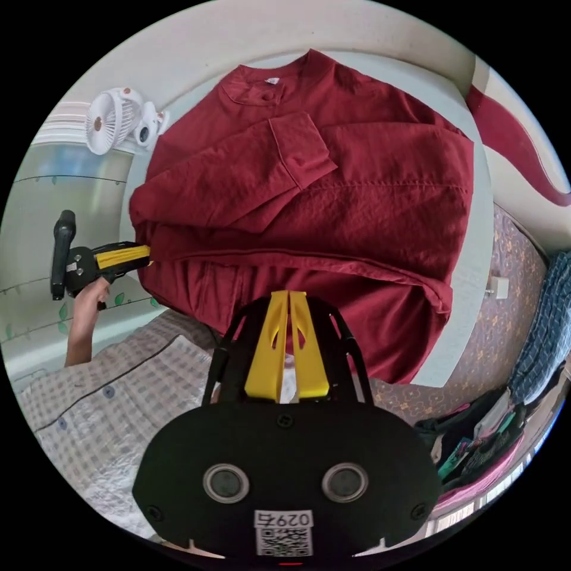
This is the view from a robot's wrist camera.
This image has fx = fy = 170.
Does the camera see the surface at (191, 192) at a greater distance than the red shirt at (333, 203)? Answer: yep
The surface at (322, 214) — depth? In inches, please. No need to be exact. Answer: 7 inches or so.
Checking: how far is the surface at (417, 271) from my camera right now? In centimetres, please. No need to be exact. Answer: About 14 centimetres.
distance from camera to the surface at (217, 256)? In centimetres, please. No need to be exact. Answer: It's roughly 20 centimetres from the lens.
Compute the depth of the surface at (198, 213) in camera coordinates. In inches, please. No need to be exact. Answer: Looks like 8 inches.
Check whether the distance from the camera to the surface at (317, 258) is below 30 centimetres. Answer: yep
